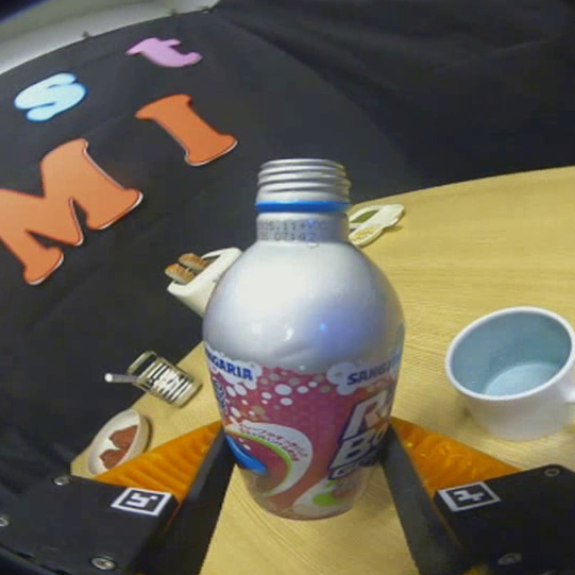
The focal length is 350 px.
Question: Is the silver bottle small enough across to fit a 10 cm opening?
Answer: yep

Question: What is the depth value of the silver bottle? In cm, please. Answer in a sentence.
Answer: In this image, the depth of the silver bottle is roughly 8.6 cm.

